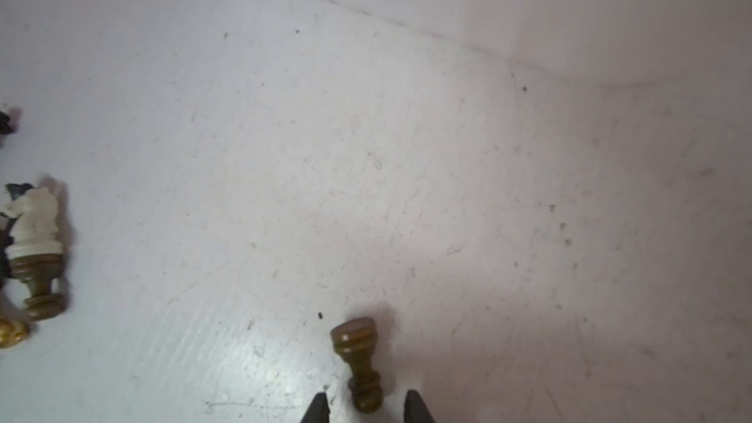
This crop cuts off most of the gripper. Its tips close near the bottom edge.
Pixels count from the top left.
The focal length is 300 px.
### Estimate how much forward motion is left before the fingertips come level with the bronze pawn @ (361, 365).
0.9 cm

